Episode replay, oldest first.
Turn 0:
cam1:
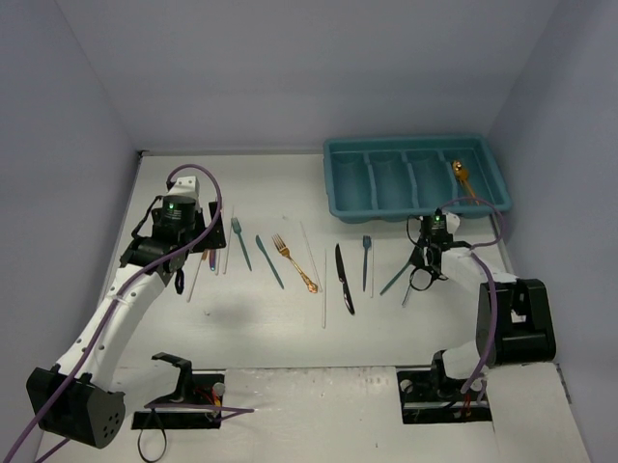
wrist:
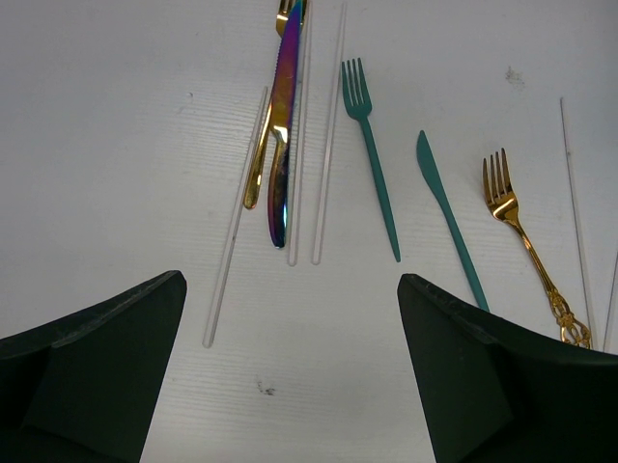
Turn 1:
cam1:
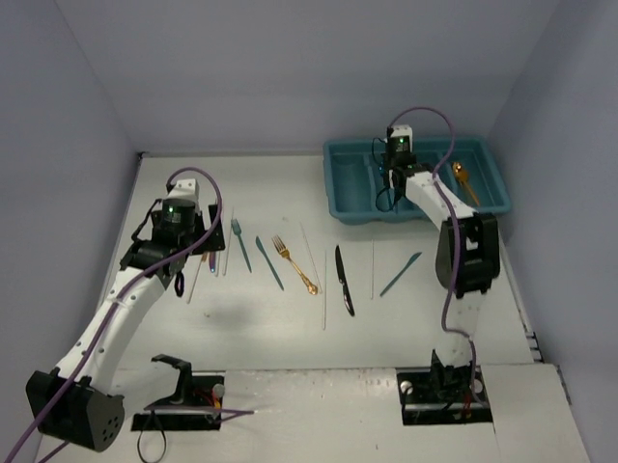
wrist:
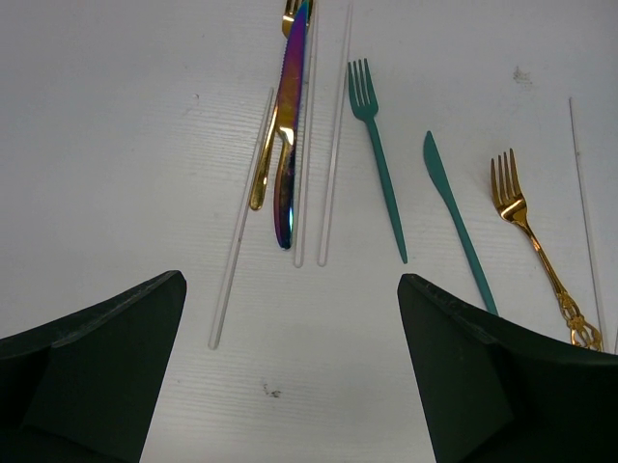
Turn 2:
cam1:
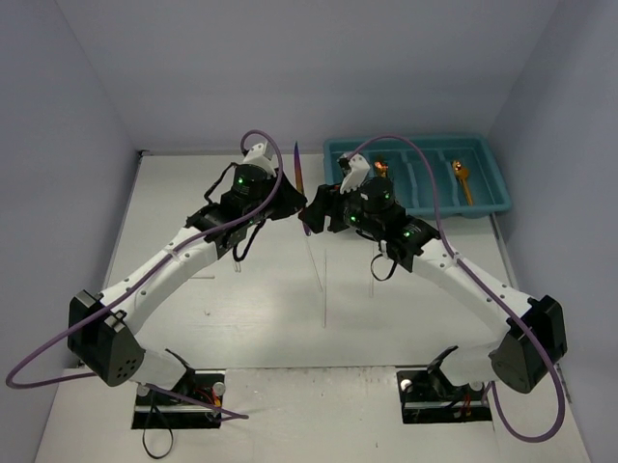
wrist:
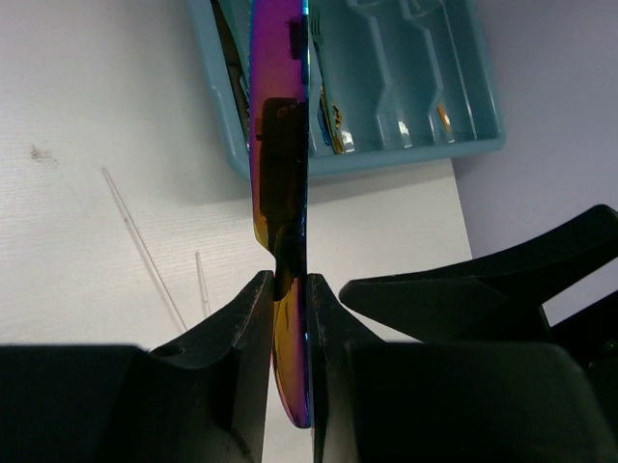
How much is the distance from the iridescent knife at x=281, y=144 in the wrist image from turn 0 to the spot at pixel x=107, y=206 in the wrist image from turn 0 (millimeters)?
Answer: 159 mm
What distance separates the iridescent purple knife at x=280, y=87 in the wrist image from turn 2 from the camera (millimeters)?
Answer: 112 mm
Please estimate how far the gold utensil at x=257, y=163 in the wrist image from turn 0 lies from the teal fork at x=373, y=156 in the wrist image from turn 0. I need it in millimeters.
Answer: 101 mm
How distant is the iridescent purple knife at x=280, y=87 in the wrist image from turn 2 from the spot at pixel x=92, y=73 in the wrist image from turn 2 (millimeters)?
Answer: 319 mm
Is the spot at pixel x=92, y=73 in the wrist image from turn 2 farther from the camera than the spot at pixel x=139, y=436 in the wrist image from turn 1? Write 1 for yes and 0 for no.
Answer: 1
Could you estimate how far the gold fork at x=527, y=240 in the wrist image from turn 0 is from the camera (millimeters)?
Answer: 333 mm
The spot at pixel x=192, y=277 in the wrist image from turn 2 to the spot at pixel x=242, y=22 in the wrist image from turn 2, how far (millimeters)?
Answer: 302 mm
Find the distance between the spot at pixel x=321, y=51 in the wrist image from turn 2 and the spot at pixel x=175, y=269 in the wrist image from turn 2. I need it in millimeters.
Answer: 345 mm
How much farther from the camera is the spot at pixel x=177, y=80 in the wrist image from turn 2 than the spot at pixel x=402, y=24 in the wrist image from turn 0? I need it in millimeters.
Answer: 62 mm
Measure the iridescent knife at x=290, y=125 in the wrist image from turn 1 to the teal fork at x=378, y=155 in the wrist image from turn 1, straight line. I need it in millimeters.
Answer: 80 mm
